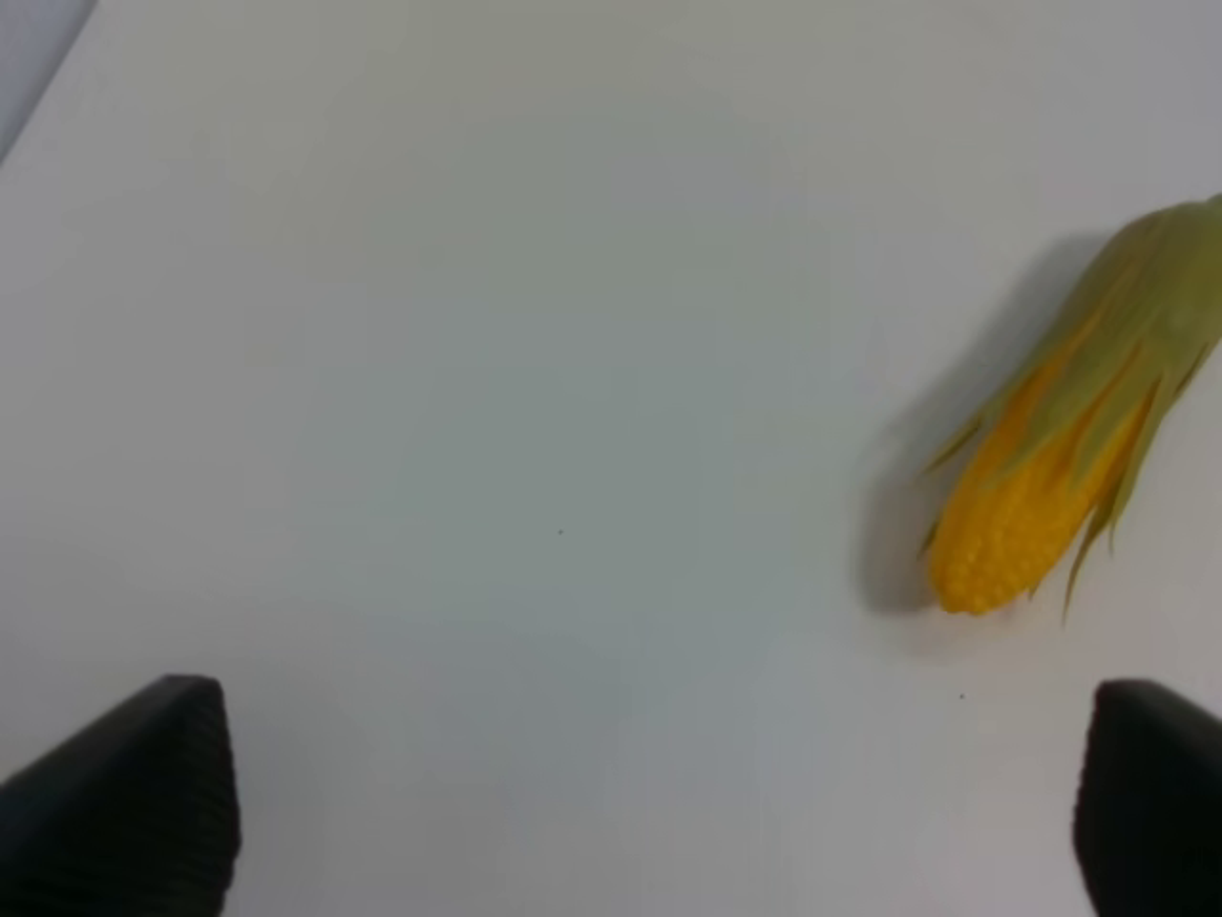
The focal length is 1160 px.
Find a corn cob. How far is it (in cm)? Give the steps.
Location: (1060, 449)
Edge pixels: (1024, 364), (1150, 446)
Span in the image = sqrt((1150 - 1024)^2 + (446 - 364)^2) = 150 px
Actual span: about 4.3 cm
Depth = focal length * actual span / span in the image = 1160 * 4.3 / 150 = 33.3 cm
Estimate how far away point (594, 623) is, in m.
0.368
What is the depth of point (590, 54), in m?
0.466
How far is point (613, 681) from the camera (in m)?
0.360
